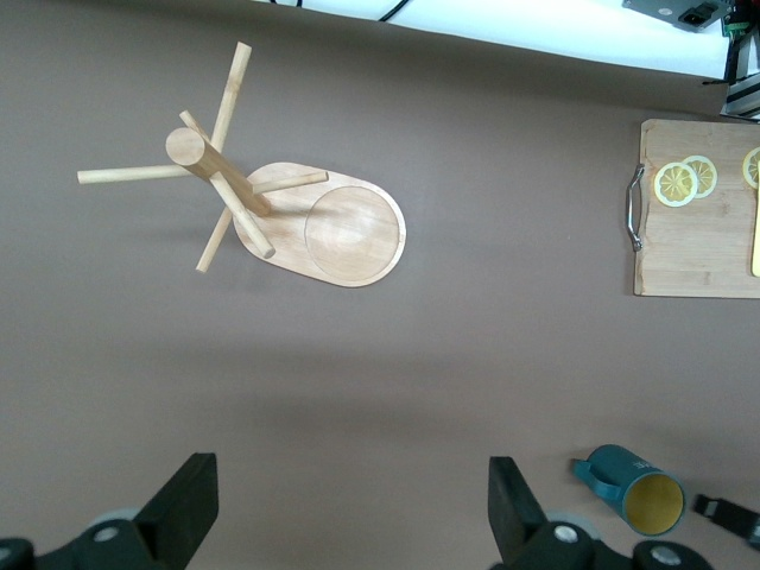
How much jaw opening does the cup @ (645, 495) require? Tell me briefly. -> To fit around the cup @ (645, 495), the fingers should spread 0.072 metres.
